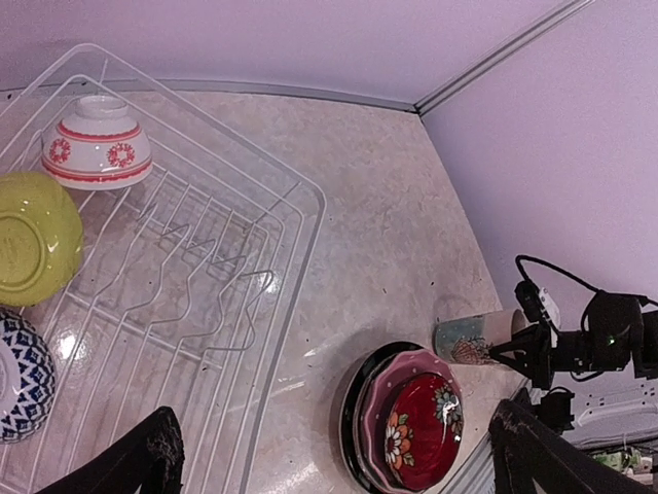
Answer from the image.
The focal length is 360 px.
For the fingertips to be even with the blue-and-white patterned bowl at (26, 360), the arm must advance 77 mm.
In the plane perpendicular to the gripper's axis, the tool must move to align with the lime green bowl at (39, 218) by 209 mm to the left and 17 mm up.
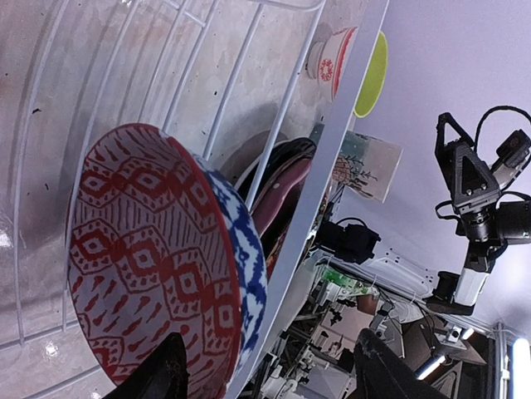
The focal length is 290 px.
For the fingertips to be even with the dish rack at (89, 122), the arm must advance 76 mm.
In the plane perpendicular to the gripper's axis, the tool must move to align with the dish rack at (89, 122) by 95 mm to the left and 66 mm up.
